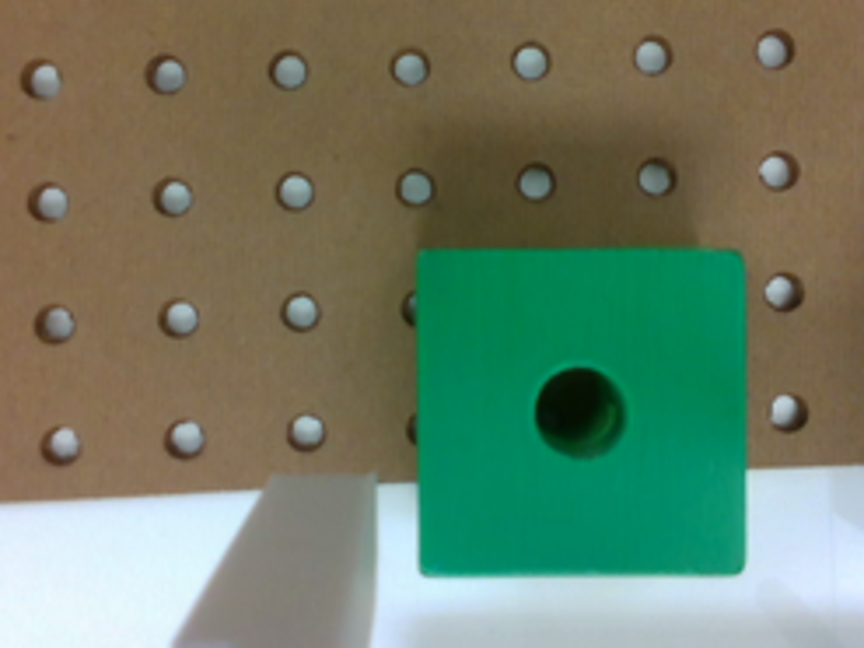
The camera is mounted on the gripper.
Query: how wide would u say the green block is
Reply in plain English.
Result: In reality, the green block is 2.2 inches wide.
